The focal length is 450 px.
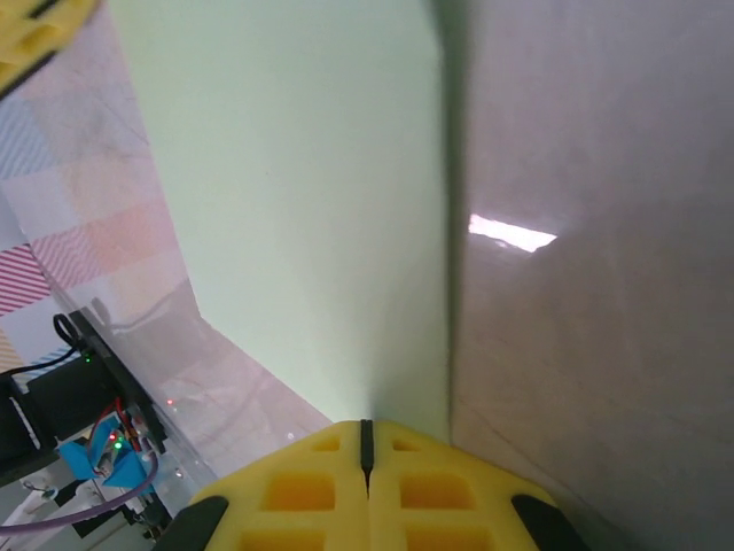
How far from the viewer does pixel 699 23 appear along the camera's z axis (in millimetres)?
32

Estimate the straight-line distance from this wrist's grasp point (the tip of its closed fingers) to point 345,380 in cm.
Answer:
1.4

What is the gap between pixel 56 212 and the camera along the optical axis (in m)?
0.299

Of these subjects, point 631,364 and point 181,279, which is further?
point 181,279

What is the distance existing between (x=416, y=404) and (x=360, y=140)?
4.7 centimetres

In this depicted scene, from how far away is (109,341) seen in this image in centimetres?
40.2

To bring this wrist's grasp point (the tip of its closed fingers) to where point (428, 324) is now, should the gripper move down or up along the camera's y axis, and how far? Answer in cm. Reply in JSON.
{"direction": "up", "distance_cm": 2.8}

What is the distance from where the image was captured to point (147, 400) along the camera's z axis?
368 millimetres

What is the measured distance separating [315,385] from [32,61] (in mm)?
102

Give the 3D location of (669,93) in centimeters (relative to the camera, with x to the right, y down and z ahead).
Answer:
(2.4, -1.5, 3.5)

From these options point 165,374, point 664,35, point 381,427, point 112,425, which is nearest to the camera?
point 664,35

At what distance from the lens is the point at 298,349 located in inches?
4.25

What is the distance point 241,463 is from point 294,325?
0.471ft

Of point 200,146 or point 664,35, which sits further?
point 200,146

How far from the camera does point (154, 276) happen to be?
0.590 ft

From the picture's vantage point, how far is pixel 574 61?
0.128 feet

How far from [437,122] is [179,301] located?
14.3cm

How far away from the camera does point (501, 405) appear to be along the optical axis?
65 millimetres

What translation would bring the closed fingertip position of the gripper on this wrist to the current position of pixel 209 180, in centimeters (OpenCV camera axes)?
(-3.7, -5.7, 1.1)

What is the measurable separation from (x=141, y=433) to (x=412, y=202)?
0.450 m

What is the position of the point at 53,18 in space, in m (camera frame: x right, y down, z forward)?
(-0.065, -0.054, 0.094)

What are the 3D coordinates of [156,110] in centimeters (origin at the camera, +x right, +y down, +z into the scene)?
(-5.0, -4.0, 10.9)

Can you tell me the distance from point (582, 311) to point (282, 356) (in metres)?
0.083

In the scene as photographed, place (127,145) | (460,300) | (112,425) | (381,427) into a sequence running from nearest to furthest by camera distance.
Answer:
(460,300) < (381,427) < (127,145) < (112,425)

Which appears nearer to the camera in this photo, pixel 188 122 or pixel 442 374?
pixel 442 374

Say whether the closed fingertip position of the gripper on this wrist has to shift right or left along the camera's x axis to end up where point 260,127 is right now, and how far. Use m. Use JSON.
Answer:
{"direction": "left", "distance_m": 0.019}

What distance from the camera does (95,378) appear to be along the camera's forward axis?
406mm
